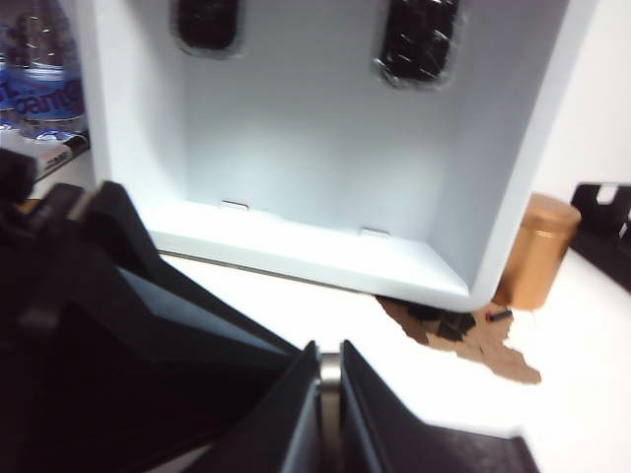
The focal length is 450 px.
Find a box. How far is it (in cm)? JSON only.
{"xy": [272, 157], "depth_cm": 30.5}
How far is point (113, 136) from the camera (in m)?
0.27
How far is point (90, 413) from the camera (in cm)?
9.1
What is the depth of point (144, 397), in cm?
9.5
